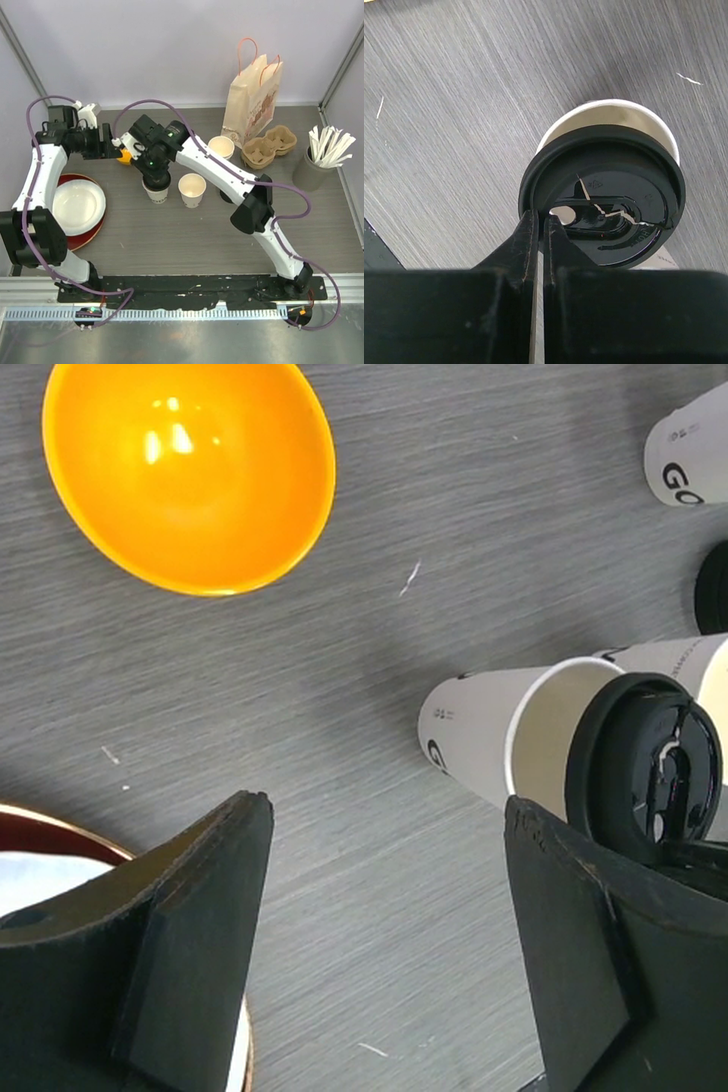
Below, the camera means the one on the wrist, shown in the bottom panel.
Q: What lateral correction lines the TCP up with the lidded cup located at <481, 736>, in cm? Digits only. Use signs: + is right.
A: 4.3
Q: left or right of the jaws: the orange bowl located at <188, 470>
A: left
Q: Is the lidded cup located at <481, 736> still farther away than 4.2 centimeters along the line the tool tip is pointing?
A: Yes
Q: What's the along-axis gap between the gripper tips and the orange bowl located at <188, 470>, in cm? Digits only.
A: 18.5
